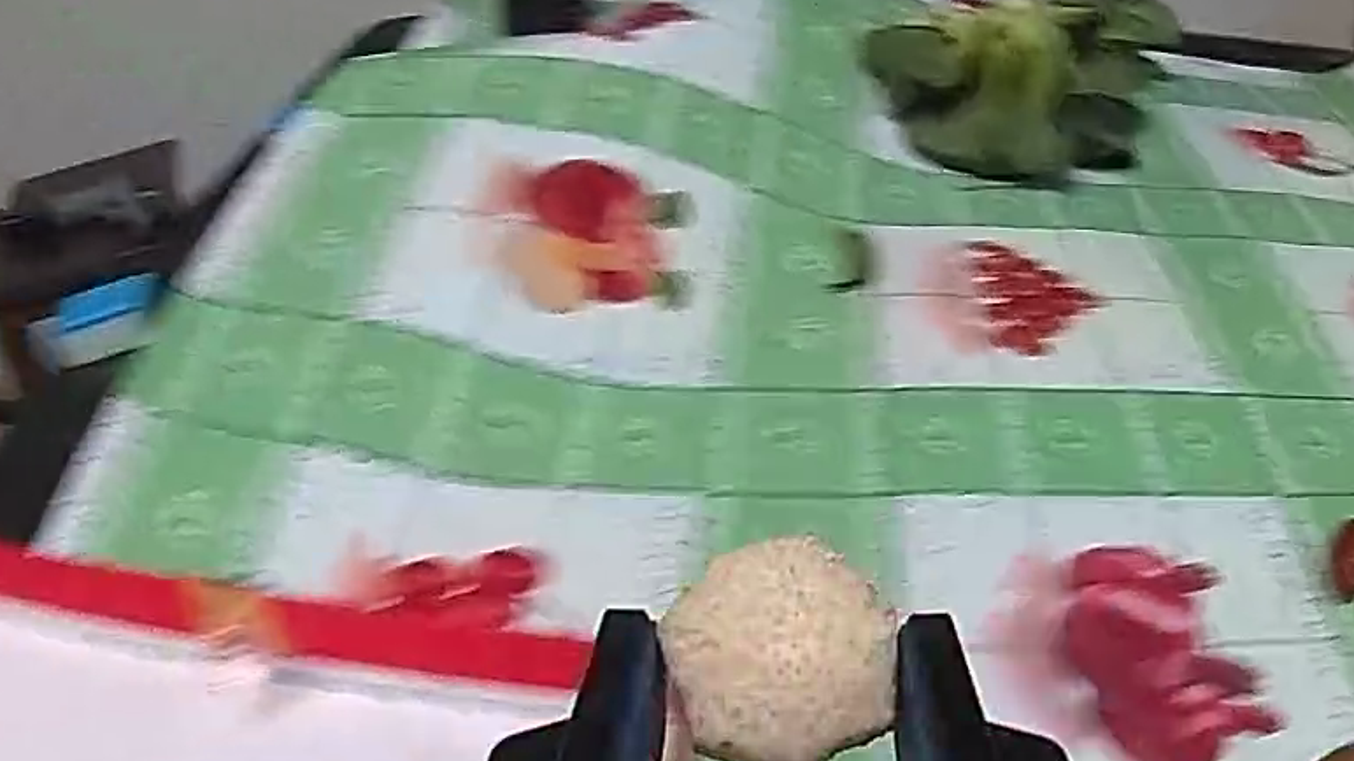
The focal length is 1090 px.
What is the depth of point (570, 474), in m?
0.358
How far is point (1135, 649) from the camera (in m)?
0.297
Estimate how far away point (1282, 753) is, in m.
0.264
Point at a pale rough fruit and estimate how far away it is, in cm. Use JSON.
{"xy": [784, 646], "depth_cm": 11.1}
